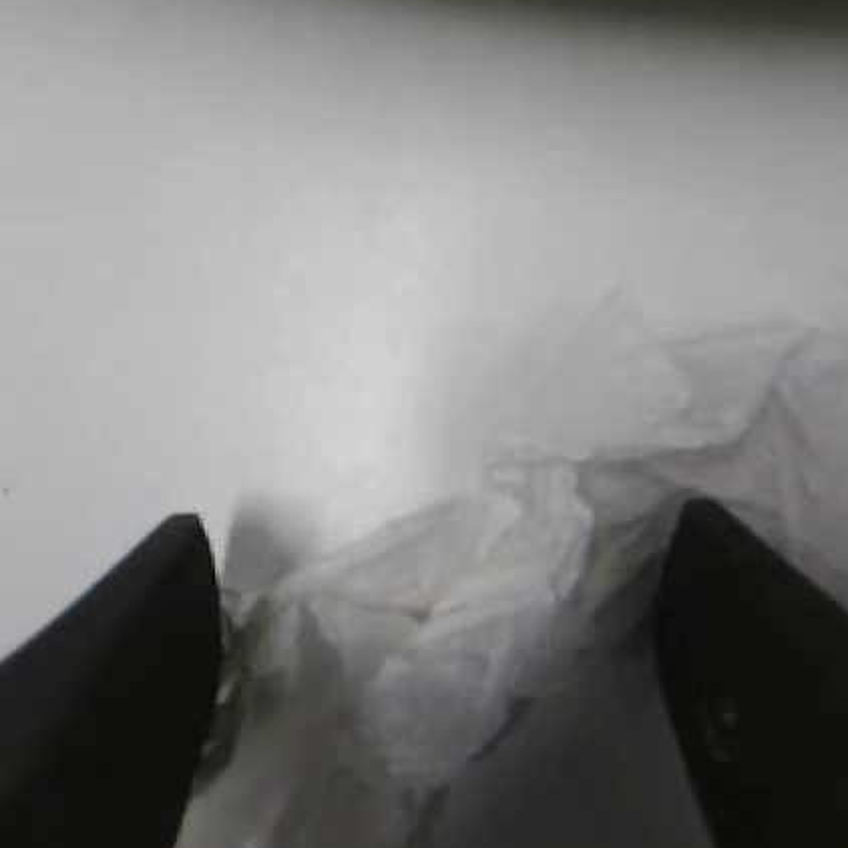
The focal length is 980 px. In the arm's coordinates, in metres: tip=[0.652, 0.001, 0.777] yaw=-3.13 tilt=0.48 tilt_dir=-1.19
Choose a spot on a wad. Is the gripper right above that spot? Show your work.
Wad: at (491, 587)
Spot straight below the gripper: (445, 594)
Gap right in the image ≈ 0.006 m
Gap up in the image ≈ 0.002 m
Image right, in the arm's axes = (cos(yaw), sin(yaw)) = (cos(-3.13), sin(-3.13)) = (-1.000, -0.012)
Image up, in the arm's axes = (-sin(yaw), cos(yaw)) = (0.012, -1.000)
Move = gap right × image right + gap up × image up = 0.006 × (-1.000, -0.012) + 0.002 × (0.012, -1.000) = (-0.006, -0.002) m
Goal = tip + move = (0.652, 0.001) + (-0.006, -0.002) = (0.646, -0.001) m
Length of the move = √((-0.006)² + (-0.002)²) = 0.006 m
Lined up (within 0.02 m)? 0.006 < 0.02, so yes
